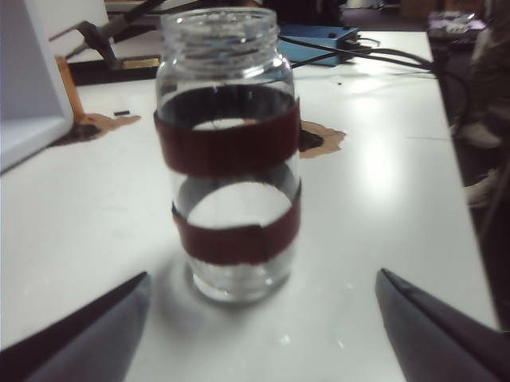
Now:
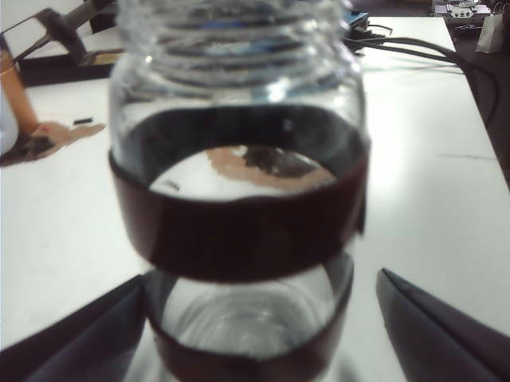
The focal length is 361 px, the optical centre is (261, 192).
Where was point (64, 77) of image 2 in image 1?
[100, 79]
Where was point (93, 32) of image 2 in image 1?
[114, 42]
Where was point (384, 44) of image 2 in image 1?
[370, 54]
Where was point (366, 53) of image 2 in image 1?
[357, 62]
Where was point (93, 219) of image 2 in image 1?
[140, 180]
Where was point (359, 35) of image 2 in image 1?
[349, 46]
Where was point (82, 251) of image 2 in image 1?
[135, 200]
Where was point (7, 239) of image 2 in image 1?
[76, 193]
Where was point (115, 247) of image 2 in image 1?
[159, 197]
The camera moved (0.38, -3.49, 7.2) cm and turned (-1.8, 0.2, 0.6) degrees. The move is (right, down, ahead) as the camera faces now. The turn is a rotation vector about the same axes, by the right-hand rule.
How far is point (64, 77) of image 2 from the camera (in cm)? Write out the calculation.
In image 1: (100, 79)
Lens distortion: small
With the camera's turn undone = (100, 79) rotated by (1.8, -0.2, -0.6) degrees = (96, 68)
Shift in x = 96 − 64 = 32 px
Pixels from centre = 96 − 261 = -165 px
Depth = (focal length × move right − pixels from centre × move ahead) ÷ shift = (361 × 0.38 − (-165) × 7.2) ÷ 32 = (137.18 − (-1188)) ÷ 32 = 1325.18 ÷ 32 = 41.4 cm
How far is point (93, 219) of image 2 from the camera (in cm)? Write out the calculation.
In image 1: (140, 180)
Lens distortion: small
With the camera's turn undone = (140, 180) rotated by (1.8, -0.2, -0.6) degrees = (138, 170)
Shift in y = 170 − 219 = -49 px
Pixels from centre = 170 − 192 = -22 px
Depth = (focal length × move down − pixels from centre × move ahead) ÷ shift = (361 × (-3.49) − (-22) × 7.2) ÷ (-49) = (-1259.89 − (-158.4)) ÷ (-49) = -1101.49 ÷ (-49) = 22.5 cm
